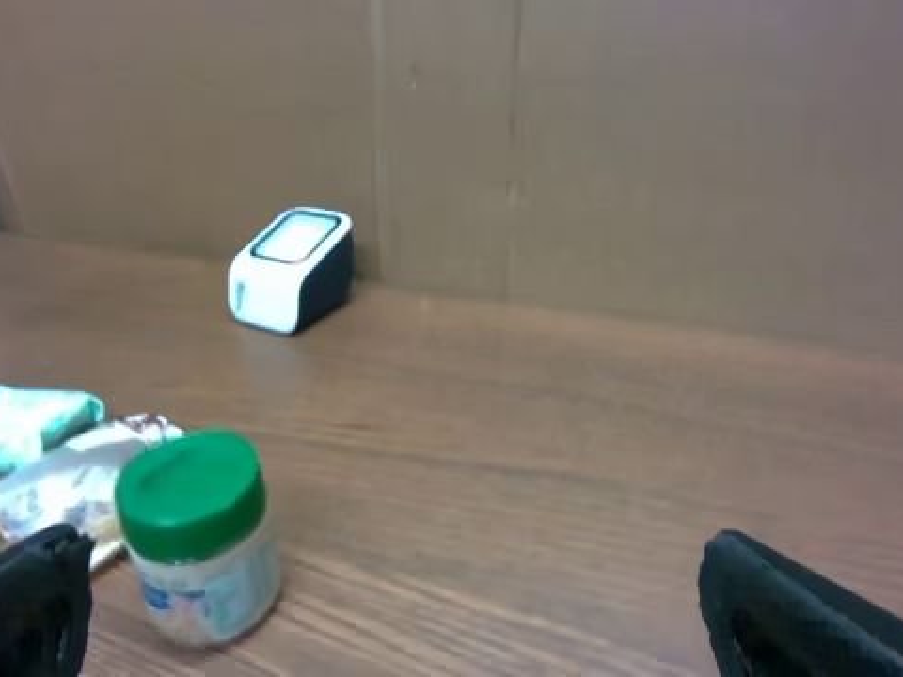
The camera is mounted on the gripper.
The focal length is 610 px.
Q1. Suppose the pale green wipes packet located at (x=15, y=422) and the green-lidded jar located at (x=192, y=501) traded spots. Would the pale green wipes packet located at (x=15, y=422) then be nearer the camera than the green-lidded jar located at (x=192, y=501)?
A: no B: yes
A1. B

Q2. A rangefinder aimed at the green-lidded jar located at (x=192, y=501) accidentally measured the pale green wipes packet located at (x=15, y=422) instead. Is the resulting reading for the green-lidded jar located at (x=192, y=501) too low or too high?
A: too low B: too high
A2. B

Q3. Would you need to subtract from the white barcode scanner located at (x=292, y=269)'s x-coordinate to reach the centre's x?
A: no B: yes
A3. A

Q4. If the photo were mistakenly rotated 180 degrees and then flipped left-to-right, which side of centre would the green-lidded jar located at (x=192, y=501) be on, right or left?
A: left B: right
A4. A

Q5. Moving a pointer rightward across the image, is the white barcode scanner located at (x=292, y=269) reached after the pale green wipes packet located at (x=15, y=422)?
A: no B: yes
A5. B

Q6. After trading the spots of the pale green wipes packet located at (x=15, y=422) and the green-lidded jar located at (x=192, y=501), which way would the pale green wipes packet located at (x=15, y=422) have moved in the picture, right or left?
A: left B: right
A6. B

